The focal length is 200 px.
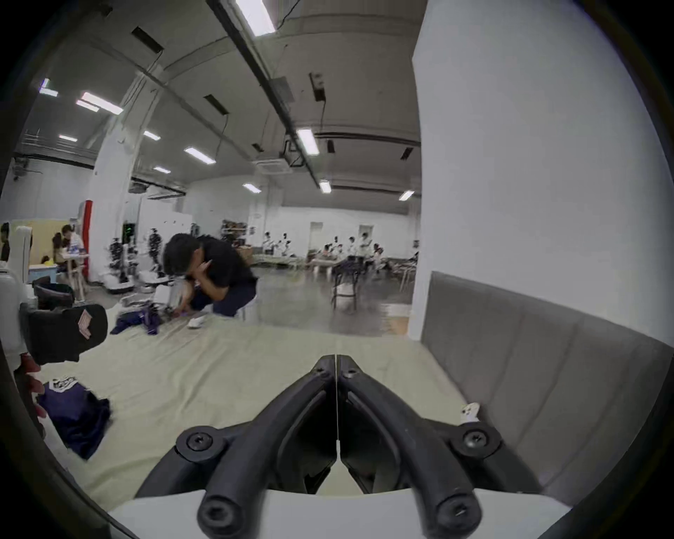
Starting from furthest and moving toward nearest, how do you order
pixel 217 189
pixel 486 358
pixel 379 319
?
pixel 217 189 > pixel 379 319 > pixel 486 358

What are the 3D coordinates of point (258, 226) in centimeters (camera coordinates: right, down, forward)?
(-335.1, -188.5, 802.6)

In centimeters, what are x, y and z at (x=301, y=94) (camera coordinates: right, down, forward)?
(-102.4, -497.2, 417.9)

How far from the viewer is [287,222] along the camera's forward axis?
8.05 meters

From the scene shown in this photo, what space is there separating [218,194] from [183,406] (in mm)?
9929

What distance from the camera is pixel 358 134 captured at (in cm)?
414.5

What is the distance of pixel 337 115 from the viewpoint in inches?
201.78

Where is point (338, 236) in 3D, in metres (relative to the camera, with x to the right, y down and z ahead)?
(0.059, -1.356, 7.937)

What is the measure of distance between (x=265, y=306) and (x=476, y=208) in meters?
3.01

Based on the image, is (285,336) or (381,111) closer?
(285,336)

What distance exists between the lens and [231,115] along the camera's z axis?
4.73 meters

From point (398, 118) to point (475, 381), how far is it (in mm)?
6878

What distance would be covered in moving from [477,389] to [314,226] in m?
7.99

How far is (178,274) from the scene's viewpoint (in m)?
0.91

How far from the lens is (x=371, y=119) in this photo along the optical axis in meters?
5.15

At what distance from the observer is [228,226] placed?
798.7cm

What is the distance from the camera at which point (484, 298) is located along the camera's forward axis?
51.3cm

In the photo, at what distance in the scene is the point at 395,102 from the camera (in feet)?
13.74

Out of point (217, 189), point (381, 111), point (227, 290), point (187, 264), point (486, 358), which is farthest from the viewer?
point (217, 189)

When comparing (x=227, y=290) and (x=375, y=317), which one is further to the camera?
(x=375, y=317)

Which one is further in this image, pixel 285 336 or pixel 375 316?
pixel 375 316

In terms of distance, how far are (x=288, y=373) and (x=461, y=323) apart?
25.48 inches

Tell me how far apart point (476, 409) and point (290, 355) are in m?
0.70
